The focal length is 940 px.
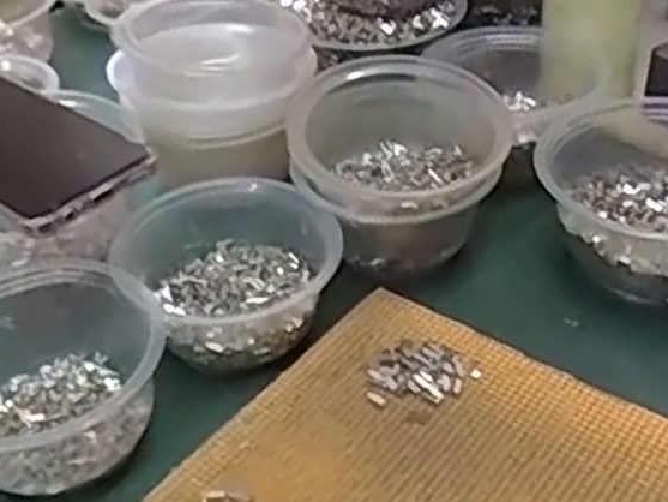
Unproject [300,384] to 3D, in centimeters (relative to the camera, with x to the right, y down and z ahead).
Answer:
(-1.6, 6.5, 46.0)

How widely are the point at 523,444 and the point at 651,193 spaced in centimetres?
20.6

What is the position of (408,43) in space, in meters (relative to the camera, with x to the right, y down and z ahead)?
(0.050, -0.139, 0.635)

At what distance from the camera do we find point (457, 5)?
67.0 cm

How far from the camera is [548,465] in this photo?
0.411 meters

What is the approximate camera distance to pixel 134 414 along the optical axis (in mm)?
440

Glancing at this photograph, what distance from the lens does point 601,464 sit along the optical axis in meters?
0.410

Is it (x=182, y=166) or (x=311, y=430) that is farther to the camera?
(x=182, y=166)

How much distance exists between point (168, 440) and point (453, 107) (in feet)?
0.802

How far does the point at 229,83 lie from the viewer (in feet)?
1.816

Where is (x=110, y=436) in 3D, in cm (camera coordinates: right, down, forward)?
(-10.2, 8.5, 43.2)

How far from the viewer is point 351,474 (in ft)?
1.359

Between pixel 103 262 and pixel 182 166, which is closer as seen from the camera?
pixel 103 262

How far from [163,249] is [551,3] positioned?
312 millimetres

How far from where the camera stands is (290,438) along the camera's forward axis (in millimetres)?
431

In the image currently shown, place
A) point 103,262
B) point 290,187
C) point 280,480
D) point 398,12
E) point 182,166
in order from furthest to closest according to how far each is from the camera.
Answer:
point 398,12, point 182,166, point 290,187, point 103,262, point 280,480

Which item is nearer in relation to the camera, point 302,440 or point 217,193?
point 302,440

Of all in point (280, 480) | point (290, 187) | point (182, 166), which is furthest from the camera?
point (182, 166)

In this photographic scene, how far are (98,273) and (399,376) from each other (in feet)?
0.503

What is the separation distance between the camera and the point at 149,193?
0.574 m

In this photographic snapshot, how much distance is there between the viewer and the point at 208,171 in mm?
557

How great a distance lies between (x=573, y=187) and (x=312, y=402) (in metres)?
0.211

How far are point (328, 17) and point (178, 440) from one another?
0.322 m
